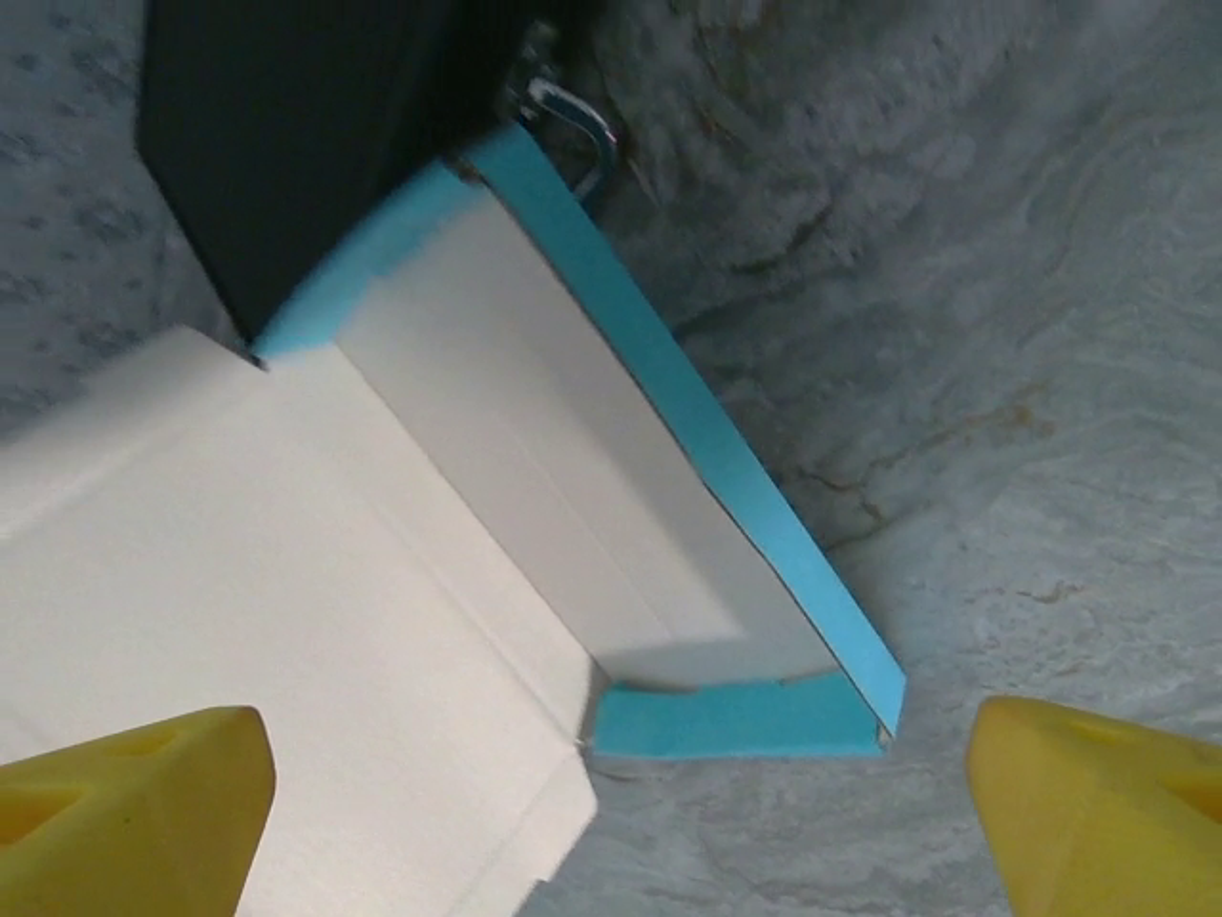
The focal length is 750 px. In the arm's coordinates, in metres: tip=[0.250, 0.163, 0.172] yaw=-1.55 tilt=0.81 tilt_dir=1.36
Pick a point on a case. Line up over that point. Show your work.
Case: pixel (327, 134)
Where the gripper would land: (1030, 474)
Gap right in the picture ≈ -0.224 m
Gap up in the picture ≈ 0.104 m
Picture right, in the arm's axes = (cos(yaw), sin(yaw)) = (cos(-1.55), sin(-1.55)) = (0.021, -1.000)
Picture up, in the arm's axes = (-sin(yaw), cos(yaw)) = (1.000, 0.021)
Move = gap right · picture right + gap up · picture up = -0.224 · (0.021, -1.000) + 0.104 · (1.000, 0.021) = (0.099, 0.226) m
Goal = tip + move = (0.250, 0.163) + (0.099, 0.226) = (0.349, 0.389) m
Distance to move = √(0.099² + 0.226²) = 0.247 m
Lined up before moving (within 0.02 m)? 0.247 ≥ 0.02, so no
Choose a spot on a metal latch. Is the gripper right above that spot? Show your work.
Metal latch: pixel (575, 119)
Where the gripper would land: (1030, 474)
Gap right in the picture ≈ -0.142 m
Gap up in the picture ≈ 0.103 m
Picture right, in the arm's axes = (cos(yaw), sin(yaw)) = (cos(-1.55), sin(-1.55)) = (0.021, -1.000)
Picture up, in the arm's axes = (-sin(yaw), cos(yaw)) = (1.000, 0.021)
Move = gap right · picture right + gap up · picture up = -0.142 · (0.021, -1.000) + 0.103 · (1.000, 0.021) = (0.100, 0.144) m
Goal = tip + move = (0.250, 0.163) + (0.100, 0.144) = (0.350, 0.307) m
Distance to move = √(0.100² + 0.144²) = 0.175 m
Lined up (within 0.02 m)? 0.175 ≥ 0.02, so no
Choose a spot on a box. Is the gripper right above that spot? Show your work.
Box: pixel (442, 497)
Where the gripper would land: (1030, 474)
Gap right in the picture ≈ -0.184 m
Gap up in the picture ≈ -0.030 m
Picture right, in the arm's axes = (cos(yaw), sin(yaw)) = (cos(-1.55), sin(-1.55)) = (0.021, -1.000)
Picture up, in the arm's axes = (-sin(yaw), cos(yaw)) = (1.000, 0.021)
Move = gap right · picture right + gap up · picture up = -0.184 · (0.021, -1.000) + (-0.030) · (1.000, 0.021) = (-0.034, 0.183) m
Goal = tip + move = (0.250, 0.163) + (-0.034, 0.183) = (0.216, 0.346) m
Distance to move = √((-0.034)² + 0.183²) = 0.186 m
Lined up (within 0.02 m)? 0.186 ≥ 0.02, so no
